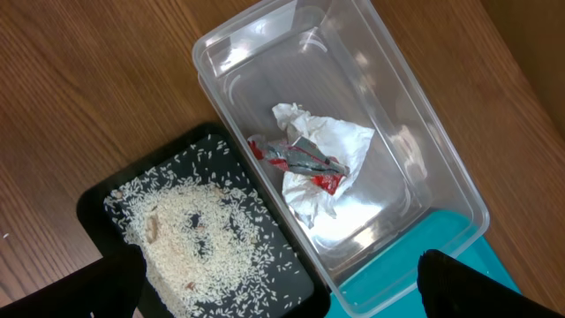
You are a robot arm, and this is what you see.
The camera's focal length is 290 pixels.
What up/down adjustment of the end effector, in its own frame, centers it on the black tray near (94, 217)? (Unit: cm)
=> The gripper should go 13.8 cm down.
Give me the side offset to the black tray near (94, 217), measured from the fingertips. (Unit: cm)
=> For the black tray: 22.4 cm left.
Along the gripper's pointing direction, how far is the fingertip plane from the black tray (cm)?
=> About 20.2 cm along the axis.
